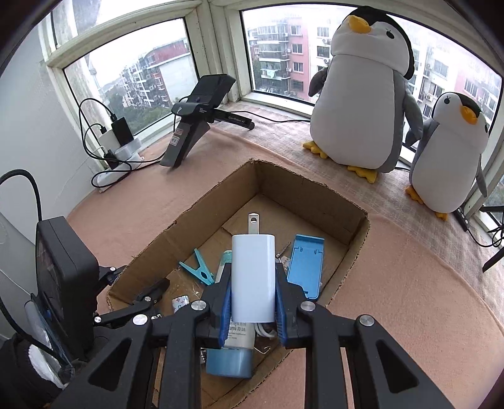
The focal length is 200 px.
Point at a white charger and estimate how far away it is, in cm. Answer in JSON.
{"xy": [252, 277], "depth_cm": 9.7}
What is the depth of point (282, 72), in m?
0.443
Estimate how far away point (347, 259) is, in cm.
18.0
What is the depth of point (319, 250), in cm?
21.8
